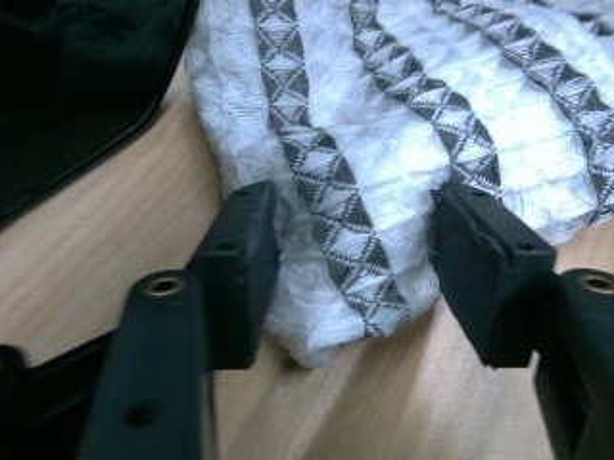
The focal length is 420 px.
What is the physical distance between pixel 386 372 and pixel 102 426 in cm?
6.7

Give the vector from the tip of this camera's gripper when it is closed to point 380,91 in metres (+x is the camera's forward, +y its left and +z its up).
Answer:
(0.005, -0.010, 0.033)

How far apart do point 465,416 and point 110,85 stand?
13.4 centimetres

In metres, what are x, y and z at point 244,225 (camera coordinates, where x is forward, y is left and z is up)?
(0.079, 0.012, 0.001)

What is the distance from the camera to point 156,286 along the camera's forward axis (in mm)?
71

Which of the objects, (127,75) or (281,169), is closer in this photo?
(281,169)

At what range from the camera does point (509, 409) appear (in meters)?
0.096

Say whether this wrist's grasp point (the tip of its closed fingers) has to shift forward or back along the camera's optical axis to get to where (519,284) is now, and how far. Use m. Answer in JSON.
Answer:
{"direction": "back", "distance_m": 0.040}

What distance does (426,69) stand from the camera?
112mm

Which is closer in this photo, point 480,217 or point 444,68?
point 480,217

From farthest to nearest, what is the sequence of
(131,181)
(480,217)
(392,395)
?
(131,181)
(392,395)
(480,217)

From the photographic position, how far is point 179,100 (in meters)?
0.132

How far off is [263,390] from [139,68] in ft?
0.340

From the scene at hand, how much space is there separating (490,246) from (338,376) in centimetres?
4.8

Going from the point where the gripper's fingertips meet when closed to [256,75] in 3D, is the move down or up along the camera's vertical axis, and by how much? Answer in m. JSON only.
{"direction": "up", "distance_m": 0.038}

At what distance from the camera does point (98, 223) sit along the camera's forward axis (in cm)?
11.0

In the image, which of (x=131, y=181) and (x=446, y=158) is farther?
(x=131, y=181)

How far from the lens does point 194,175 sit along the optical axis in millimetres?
119

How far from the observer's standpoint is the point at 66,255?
0.346 feet

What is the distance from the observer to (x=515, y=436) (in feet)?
0.305

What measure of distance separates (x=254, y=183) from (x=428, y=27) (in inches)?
2.97

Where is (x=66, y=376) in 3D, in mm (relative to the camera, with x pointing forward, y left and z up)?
(64, 36, -22)

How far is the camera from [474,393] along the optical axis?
0.318ft

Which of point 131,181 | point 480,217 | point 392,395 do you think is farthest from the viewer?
point 131,181

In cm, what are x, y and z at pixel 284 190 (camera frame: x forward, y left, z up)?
(9.4, 0.5, 0.9)

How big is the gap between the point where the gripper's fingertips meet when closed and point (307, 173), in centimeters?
1.8

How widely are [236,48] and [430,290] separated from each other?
8.3 centimetres
